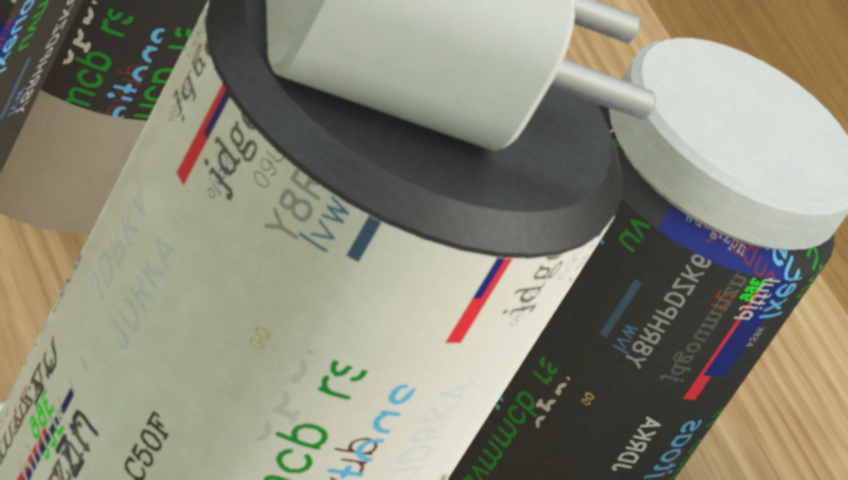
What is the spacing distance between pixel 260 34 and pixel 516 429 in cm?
31.8

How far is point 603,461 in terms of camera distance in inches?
27.66

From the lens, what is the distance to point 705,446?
0.803 metres

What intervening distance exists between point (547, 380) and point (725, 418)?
0.136 metres

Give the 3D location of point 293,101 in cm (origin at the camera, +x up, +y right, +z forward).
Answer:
(1.9, -1.8, 38.9)

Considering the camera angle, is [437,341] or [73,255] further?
[73,255]

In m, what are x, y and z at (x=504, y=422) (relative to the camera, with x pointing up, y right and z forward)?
(-0.045, 0.020, 0.705)

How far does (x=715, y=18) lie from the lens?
282.3cm

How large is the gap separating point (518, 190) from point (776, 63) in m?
2.440

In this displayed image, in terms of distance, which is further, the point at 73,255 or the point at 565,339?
the point at 73,255

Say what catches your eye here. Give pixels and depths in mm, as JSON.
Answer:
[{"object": "jar", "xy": [676, 273], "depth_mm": 669}]

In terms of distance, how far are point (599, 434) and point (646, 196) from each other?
0.213 ft

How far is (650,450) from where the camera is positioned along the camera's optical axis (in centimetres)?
70.4

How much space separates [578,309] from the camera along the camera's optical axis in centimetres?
68.4

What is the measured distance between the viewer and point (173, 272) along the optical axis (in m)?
0.404

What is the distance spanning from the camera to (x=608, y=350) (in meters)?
0.684

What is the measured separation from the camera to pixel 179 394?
1.342 ft

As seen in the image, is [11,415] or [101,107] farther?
[101,107]
